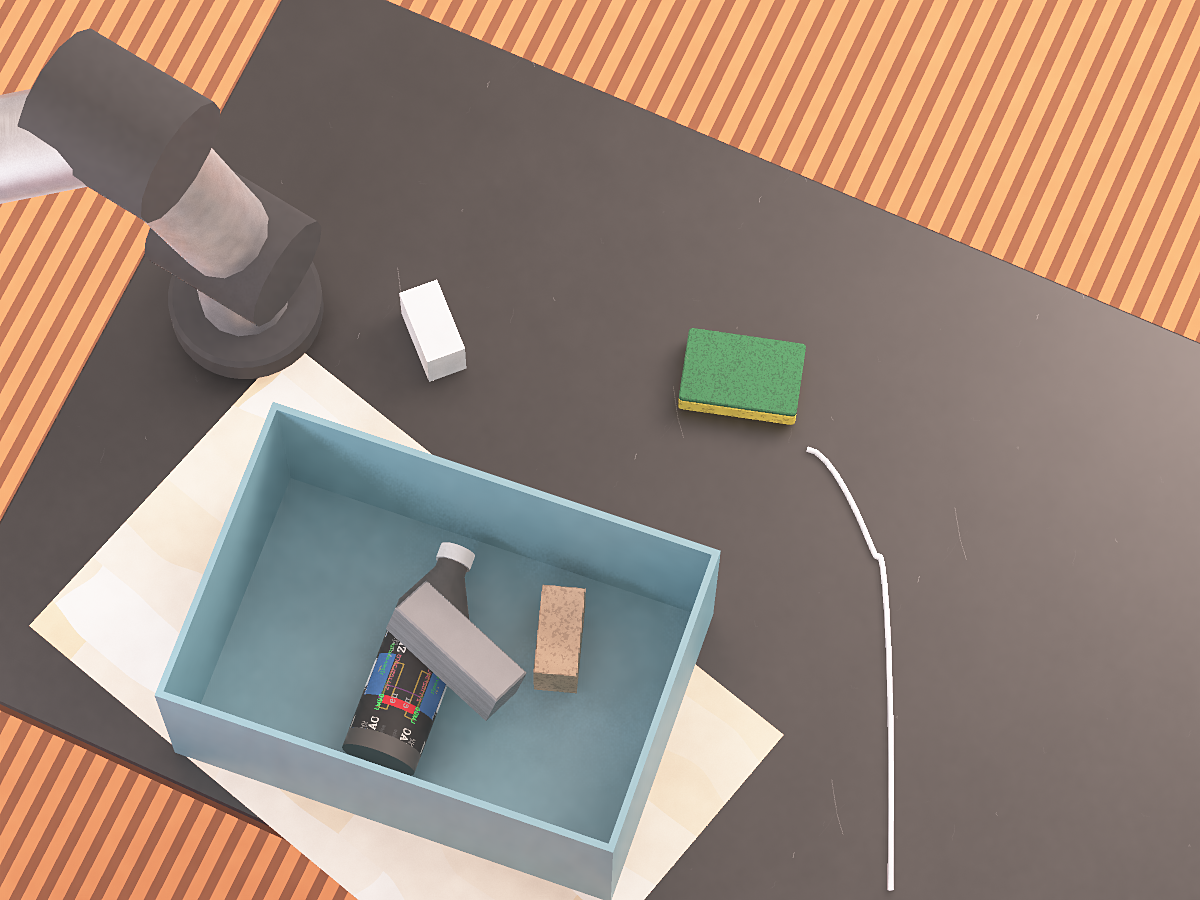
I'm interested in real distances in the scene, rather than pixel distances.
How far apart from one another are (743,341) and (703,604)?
301mm

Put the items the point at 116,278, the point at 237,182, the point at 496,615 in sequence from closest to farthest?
the point at 237,182
the point at 496,615
the point at 116,278

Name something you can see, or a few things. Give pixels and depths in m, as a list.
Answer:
- box [559,638]: 3.186 m
- bottle [406,682]: 3.161 m

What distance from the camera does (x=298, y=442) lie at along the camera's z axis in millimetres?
3188

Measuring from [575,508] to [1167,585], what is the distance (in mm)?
525

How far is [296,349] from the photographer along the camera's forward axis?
10.821ft

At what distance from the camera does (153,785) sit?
4093mm

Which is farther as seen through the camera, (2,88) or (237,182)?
(2,88)

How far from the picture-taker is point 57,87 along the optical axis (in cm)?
275.8

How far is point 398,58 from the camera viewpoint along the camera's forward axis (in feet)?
11.225

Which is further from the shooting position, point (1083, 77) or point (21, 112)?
point (1083, 77)

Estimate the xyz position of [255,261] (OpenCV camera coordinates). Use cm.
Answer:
(-27.8, -15.2, 314.2)

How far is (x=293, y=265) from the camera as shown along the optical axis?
318.9 centimetres

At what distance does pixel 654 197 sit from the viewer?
3.379 metres

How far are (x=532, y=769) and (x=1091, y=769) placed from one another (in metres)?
0.461

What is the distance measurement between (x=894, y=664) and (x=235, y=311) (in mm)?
619

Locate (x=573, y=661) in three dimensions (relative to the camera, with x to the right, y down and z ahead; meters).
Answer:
(-0.022, 0.173, 3.180)

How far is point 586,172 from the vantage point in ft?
11.109
